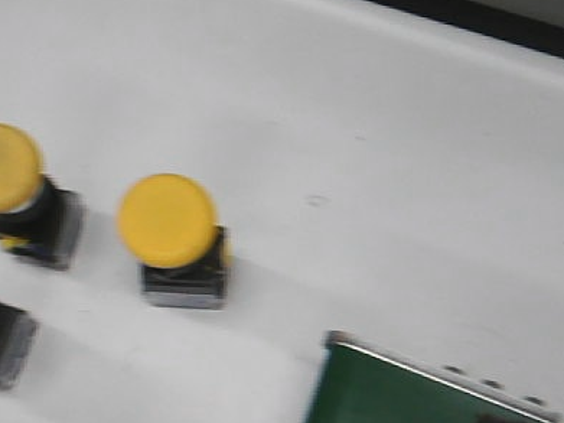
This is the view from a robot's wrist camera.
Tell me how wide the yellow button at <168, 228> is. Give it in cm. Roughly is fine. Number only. 4
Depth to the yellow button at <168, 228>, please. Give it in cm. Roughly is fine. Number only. 27
